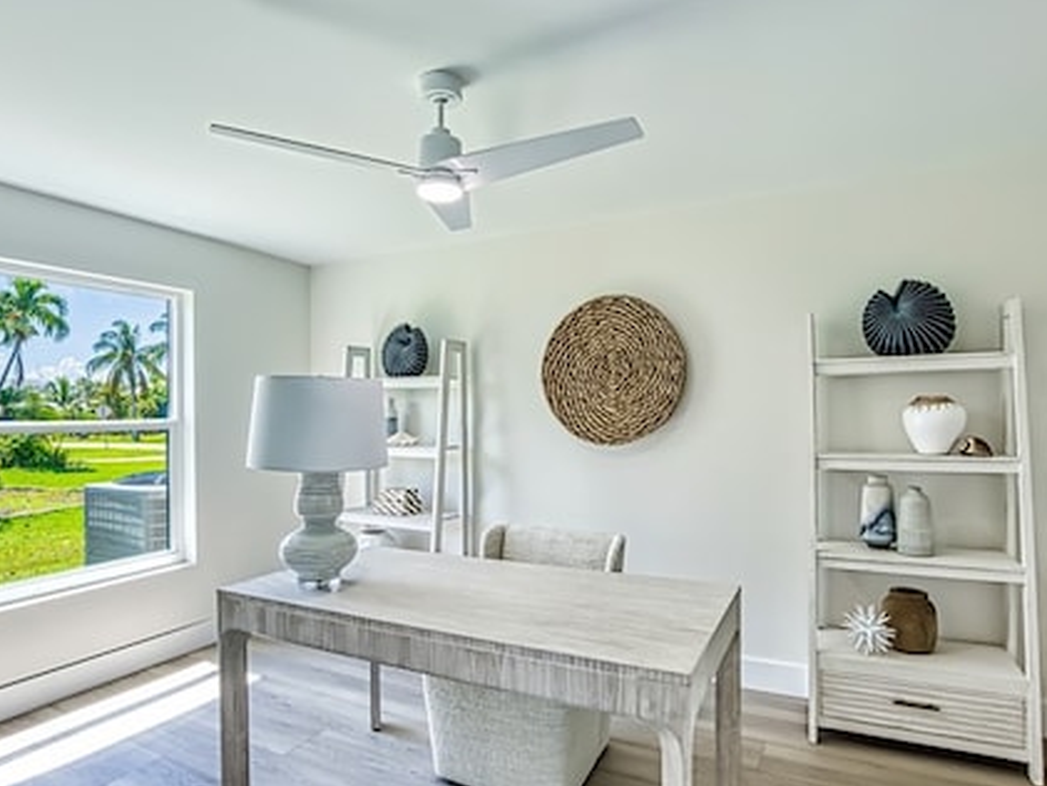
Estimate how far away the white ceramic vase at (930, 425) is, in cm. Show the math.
Opposite edges: (901, 419), (968, 419)
True size ≈ 26.5 cm
Size in pixels = 968 − 901 = 67 px
Focal length ≈ 640 px
Depth = focal length × true size / size in pixels = 640 × 26.5 / 67 = 253.1 cm
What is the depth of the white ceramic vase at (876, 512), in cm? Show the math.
Opposite edges: (877, 475), (877, 549)
True size ≈ 30.5 cm
Size in pixels = 549 − 475 = 74 px
Depth = focal length × true size / size in pixels = 640 × 30.5 / 74 = 263.8 cm
